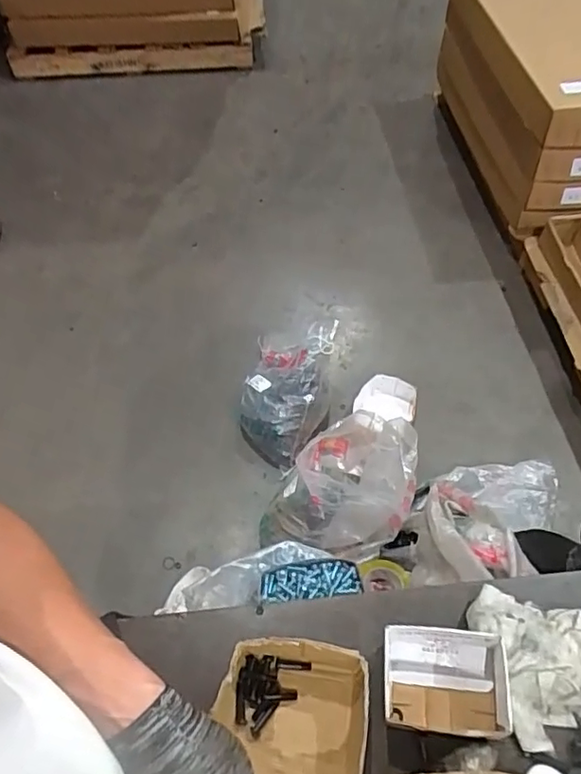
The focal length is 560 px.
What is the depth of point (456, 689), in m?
0.54
